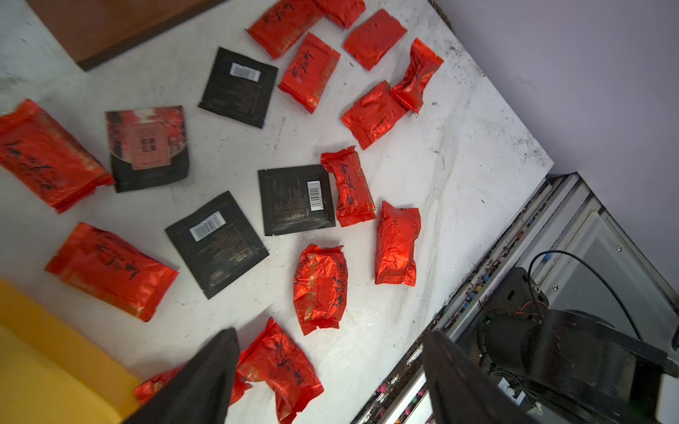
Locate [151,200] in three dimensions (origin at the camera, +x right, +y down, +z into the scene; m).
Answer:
(-0.206, -0.009, 0.270)

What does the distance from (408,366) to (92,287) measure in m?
0.365

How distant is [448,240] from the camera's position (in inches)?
13.52

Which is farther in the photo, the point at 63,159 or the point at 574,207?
the point at 574,207

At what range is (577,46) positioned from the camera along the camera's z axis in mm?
326

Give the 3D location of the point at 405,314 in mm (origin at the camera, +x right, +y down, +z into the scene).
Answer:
(94, 129, 313)

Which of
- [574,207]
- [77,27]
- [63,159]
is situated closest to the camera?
[63,159]

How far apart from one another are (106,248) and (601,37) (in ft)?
2.058

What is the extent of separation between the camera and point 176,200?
275 millimetres

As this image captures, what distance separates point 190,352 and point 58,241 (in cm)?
17.3

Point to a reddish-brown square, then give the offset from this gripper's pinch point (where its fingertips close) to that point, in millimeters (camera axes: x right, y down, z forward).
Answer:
[146,146], offset (-213, -117, 176)

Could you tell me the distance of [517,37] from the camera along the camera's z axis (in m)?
0.367

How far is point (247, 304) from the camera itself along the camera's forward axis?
274 millimetres

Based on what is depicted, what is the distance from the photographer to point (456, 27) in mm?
419

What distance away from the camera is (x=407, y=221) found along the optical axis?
310mm

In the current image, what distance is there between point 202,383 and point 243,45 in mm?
370

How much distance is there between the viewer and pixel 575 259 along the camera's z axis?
0.381m

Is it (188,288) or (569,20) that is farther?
(569,20)
